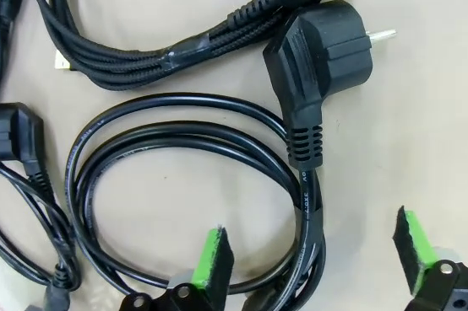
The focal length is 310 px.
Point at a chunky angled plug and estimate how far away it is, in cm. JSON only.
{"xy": [318, 56], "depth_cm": 10.7}
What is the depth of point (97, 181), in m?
0.174
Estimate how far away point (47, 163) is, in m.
0.173
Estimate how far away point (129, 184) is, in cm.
17.3
